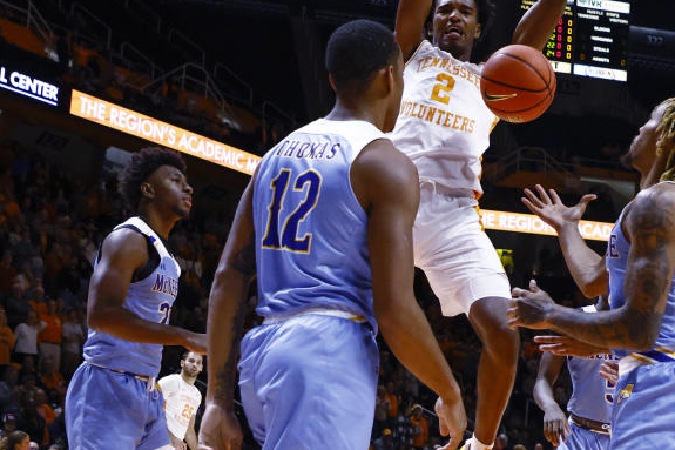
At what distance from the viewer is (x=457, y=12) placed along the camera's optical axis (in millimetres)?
5667

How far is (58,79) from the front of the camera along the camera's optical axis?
17797 millimetres

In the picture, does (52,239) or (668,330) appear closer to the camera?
(668,330)

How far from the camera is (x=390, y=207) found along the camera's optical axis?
10.7ft

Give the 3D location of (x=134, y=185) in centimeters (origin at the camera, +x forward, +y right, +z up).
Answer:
(562, -98, 19)

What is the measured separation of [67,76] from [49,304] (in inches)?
169

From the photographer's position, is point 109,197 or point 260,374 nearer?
point 260,374

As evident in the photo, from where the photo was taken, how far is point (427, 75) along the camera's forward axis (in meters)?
5.54

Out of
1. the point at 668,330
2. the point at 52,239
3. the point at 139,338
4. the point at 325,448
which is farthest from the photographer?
the point at 52,239

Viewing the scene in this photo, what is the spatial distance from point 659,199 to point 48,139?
751 inches

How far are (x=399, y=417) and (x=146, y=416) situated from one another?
1380 cm

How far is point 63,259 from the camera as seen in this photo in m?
17.2

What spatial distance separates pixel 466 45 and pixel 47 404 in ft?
30.8

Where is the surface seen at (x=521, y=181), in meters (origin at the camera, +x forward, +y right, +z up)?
(24.56, 3.85, 0.91)

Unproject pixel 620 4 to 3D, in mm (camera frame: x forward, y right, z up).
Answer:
(21685, 5219, 4075)

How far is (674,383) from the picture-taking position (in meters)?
3.96

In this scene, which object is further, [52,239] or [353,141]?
[52,239]

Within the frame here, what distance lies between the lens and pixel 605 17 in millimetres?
21492

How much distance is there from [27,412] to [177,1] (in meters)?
15.4

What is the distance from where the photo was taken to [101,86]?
19077 mm

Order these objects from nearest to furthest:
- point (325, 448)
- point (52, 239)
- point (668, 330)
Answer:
point (325, 448), point (668, 330), point (52, 239)

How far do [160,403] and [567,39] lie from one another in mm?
16847

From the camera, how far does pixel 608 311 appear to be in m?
4.00
